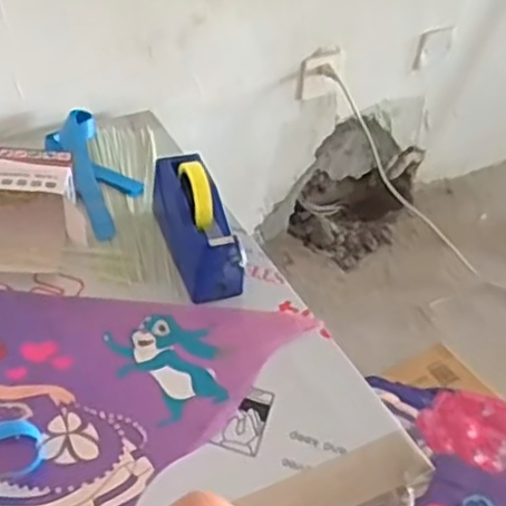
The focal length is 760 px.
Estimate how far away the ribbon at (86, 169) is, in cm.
116.0
